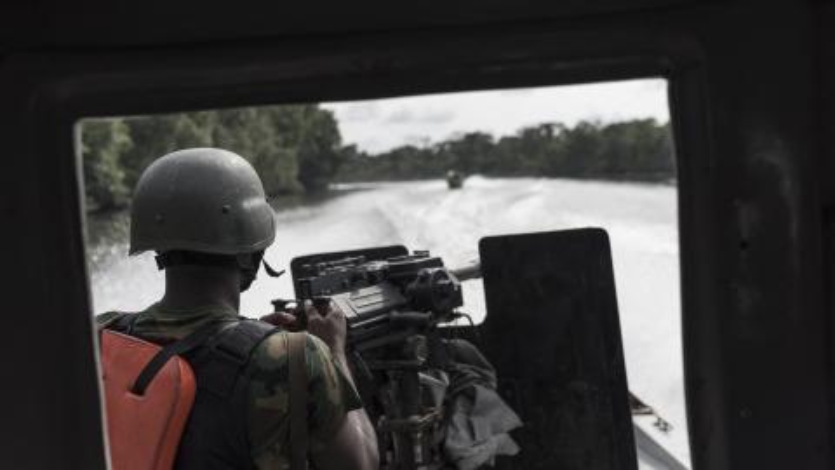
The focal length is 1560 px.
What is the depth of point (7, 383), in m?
1.821
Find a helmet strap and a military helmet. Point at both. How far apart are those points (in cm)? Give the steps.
Helmet strap: at (193, 260), depth ≈ 278.2 cm
Military helmet: at (200, 204), depth ≈ 278.0 cm
Difference in the image plane ≈ 10.0 cm
Depth difference = 278.2 - 278.0 = 0.2 cm
Straight-line distance = sqrt(difference in the image plane^2 + depth difference^2) = sqrt(10.0^2 + 0.2^2) = 10.0 cm
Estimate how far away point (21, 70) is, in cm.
181.7
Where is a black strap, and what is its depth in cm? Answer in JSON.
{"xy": [176, 350], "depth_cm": 257.3}
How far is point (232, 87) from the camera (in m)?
1.837
